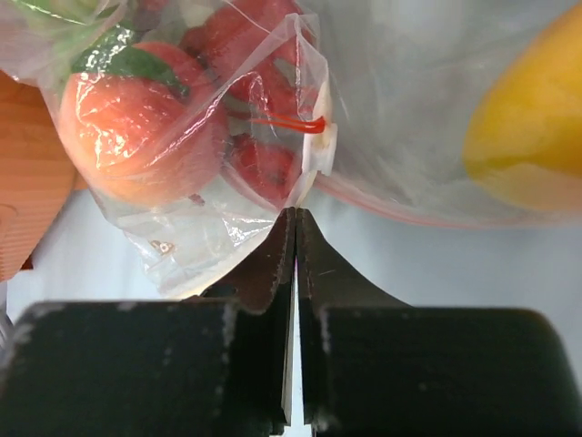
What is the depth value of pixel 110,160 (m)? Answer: 0.15
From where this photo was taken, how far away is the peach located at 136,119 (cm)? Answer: 15
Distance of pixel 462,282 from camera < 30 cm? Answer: yes
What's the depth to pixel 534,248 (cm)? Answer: 13
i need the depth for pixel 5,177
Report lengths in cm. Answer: 30
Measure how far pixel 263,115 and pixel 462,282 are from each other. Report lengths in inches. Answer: 4
